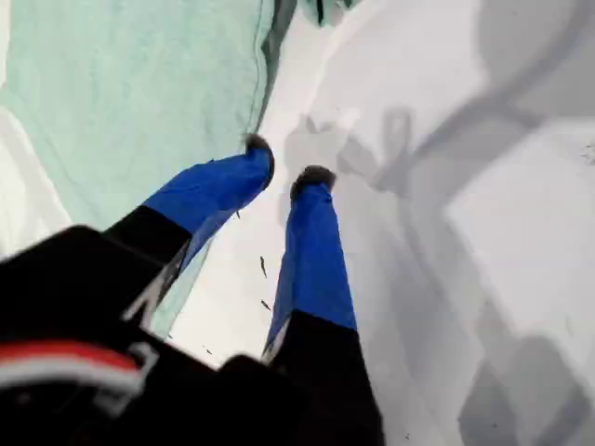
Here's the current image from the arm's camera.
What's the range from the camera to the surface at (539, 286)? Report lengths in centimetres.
16 cm
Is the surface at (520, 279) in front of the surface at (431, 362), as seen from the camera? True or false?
true
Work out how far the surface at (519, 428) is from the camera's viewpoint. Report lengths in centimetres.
18 cm
